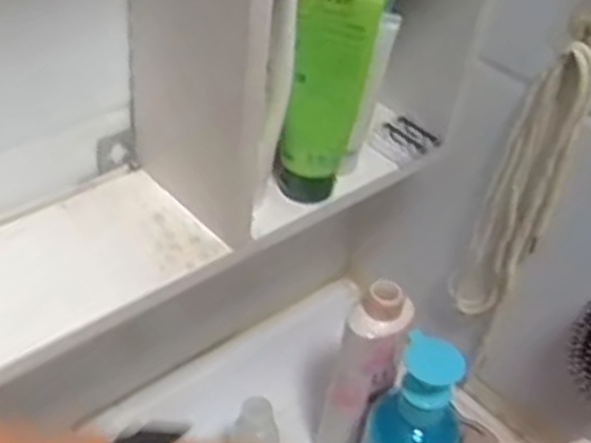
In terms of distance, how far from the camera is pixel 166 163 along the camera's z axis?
551 millimetres

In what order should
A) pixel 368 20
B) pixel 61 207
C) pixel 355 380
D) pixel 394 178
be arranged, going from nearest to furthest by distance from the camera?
pixel 368 20 < pixel 61 207 < pixel 394 178 < pixel 355 380

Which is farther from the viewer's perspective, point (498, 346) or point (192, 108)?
point (498, 346)

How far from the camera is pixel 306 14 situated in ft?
1.619

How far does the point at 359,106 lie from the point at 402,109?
15.4cm

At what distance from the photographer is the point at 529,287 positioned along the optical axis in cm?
69.9

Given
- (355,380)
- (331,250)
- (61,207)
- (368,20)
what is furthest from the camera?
(331,250)

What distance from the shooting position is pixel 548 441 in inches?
30.80

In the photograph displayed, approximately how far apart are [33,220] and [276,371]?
1.167 ft

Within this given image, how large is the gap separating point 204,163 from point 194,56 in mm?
75

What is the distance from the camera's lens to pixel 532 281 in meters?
0.694

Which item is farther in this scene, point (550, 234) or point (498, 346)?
point (498, 346)

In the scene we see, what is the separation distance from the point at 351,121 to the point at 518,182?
192mm

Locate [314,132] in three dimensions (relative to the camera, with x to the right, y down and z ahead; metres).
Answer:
(0.012, -0.057, 0.536)

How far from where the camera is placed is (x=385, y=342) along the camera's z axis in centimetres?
66.6

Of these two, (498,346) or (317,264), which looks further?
(317,264)

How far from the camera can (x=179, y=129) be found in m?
0.521

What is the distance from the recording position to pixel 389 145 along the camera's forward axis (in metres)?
0.618

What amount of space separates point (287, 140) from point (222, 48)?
112mm

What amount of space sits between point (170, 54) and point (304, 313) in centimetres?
44.0

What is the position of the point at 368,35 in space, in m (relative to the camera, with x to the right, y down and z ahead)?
(0.042, -0.108, 0.489)

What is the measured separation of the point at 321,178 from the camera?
1.799 ft

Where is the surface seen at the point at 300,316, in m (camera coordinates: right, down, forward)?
(0.005, 0.098, 0.872)
